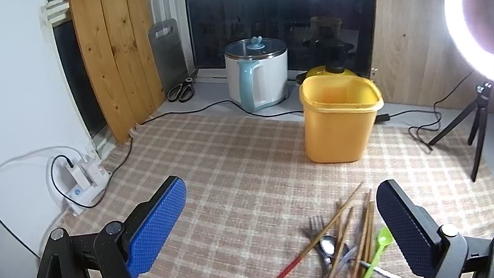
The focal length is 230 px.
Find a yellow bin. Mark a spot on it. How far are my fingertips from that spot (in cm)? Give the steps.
Where the fingertips would meet: pixel (278, 175), depth ~ 13.1 cm
Yellow bin: pixel (341, 106), depth ~ 36.3 cm
Ahead = object depth - fingertip depth = 36.3 - 13.1 = 23.2 cm
Right of the fingertips ~ 10.1 cm
Down from the fingertips ~ -4.8 cm
Total distance = sqrt(ahead**2 + right**2 + down**2) = sqrt(23.2**2 + 10.1**2 + (-4.8)**2) = 25.8 cm
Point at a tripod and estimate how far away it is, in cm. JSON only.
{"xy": [456, 122], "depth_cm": 40.6}
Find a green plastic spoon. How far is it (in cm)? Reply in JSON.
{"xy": [385, 238], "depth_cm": 29.3}
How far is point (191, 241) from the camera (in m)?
0.304
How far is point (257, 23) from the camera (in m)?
0.708
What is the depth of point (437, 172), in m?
0.400
